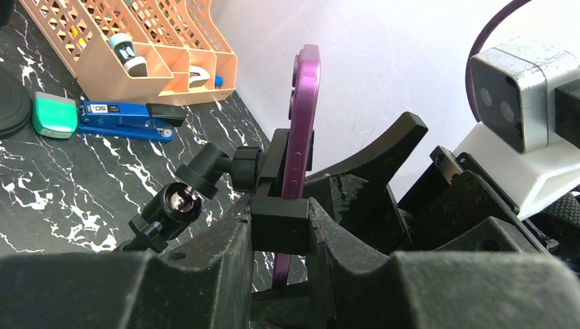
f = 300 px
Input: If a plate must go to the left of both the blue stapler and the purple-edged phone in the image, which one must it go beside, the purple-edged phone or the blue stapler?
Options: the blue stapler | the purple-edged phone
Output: the blue stapler
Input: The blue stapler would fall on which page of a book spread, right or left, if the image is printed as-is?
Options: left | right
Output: left
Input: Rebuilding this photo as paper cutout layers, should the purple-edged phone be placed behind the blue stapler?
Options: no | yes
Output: no
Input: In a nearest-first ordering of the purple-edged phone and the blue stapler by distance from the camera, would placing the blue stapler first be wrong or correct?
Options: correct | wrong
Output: wrong
